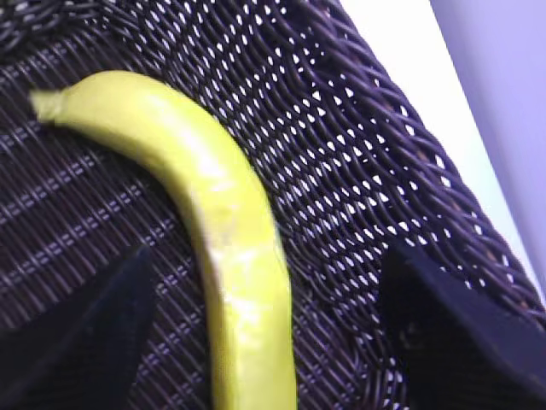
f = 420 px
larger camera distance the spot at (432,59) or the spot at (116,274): spot at (432,59)
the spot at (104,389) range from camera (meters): 0.087
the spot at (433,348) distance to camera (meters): 0.090
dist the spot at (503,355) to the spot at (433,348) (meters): 0.023
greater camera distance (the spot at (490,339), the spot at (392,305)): spot at (392,305)
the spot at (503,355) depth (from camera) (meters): 0.068
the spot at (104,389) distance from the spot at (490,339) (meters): 0.075
